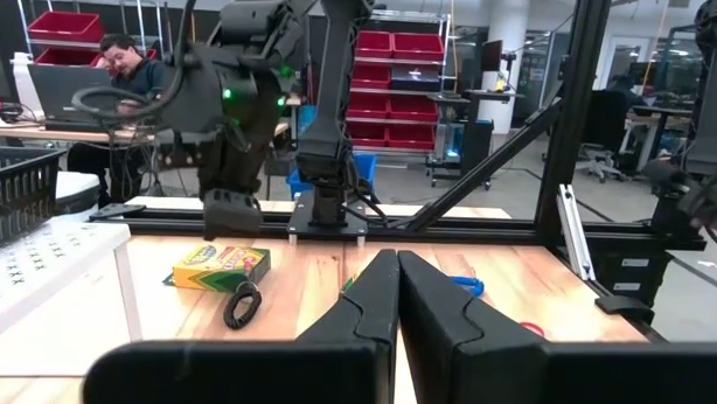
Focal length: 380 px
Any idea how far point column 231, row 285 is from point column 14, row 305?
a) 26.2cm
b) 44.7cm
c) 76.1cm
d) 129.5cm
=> a)
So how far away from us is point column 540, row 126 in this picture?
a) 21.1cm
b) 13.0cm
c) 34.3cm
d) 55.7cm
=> d)
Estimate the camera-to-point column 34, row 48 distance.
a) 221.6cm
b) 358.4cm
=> b)
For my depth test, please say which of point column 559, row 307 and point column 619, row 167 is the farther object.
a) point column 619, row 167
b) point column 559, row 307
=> a)
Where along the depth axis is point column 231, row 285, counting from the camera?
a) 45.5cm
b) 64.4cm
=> a)
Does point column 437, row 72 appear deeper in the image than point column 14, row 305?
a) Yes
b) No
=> a)
